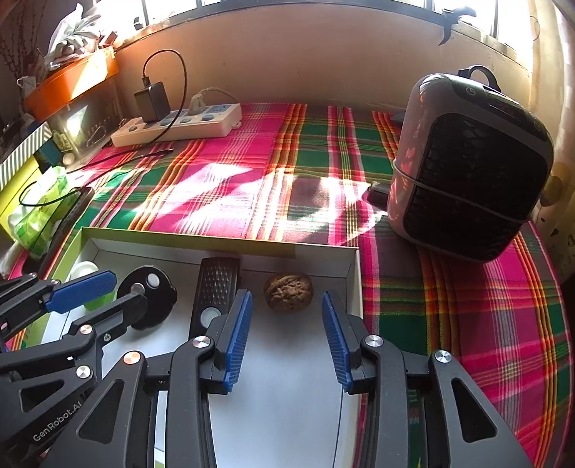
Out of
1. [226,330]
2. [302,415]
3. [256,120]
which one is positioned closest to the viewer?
[226,330]

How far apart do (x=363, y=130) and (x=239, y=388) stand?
33.8 centimetres

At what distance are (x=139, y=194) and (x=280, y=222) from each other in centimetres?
17.6

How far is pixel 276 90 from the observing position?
0.39m

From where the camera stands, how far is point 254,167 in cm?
25.5

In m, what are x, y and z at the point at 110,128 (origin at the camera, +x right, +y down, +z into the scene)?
(-0.424, -0.257, 0.411)

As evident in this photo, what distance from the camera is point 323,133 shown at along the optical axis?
0.990 ft

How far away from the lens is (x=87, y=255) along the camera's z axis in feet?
0.56

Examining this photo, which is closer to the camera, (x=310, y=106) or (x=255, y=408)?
(x=255, y=408)

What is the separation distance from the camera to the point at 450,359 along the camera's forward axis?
59 mm

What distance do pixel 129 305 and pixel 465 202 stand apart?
0.710ft

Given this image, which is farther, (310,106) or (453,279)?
(310,106)

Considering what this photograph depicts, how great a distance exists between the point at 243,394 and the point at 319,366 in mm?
49

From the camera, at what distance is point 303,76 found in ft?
1.17

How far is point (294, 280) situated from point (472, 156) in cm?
13.2

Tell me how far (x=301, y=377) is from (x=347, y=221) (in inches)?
5.12

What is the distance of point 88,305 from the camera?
4.91 inches

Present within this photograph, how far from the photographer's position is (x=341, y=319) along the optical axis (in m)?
0.09

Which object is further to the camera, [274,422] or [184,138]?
[184,138]

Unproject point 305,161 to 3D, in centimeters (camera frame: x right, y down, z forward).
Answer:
(2.0, -8.2, 25.9)

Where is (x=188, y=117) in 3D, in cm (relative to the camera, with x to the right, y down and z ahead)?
(-15.6, -18.3, 31.8)

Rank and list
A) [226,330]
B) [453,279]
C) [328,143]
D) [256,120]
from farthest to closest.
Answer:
[256,120] → [328,143] → [453,279] → [226,330]

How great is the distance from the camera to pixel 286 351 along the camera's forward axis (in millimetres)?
132
